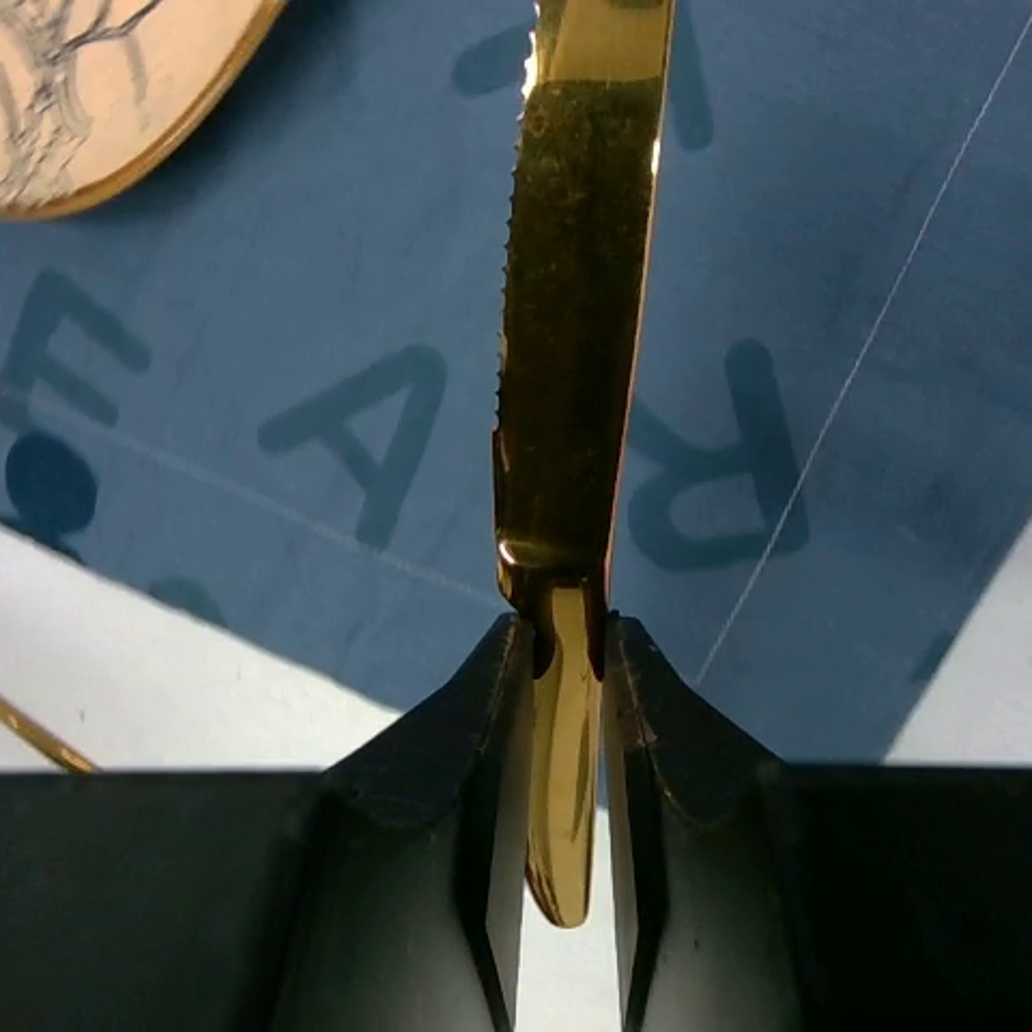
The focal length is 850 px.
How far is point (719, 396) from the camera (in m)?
0.20
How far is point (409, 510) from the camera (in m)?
0.23
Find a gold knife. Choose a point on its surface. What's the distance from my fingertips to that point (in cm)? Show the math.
Where the fingertips would meet: pixel (569, 631), depth ≈ 14.9 cm
Gold knife: pixel (598, 65), depth ≈ 9.9 cm
Ahead = object depth − fingertip depth = 9.9 − 14.9 = -5.0 cm
Right of the fingertips ≈ 0.3 cm
Down from the fingertips ≈ -7.3 cm
Total distance = √(ahead² + right² + down²) = √((-5.0)² + 0.3² + (-7.3)²) = 8.9 cm
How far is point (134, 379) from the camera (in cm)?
23.8
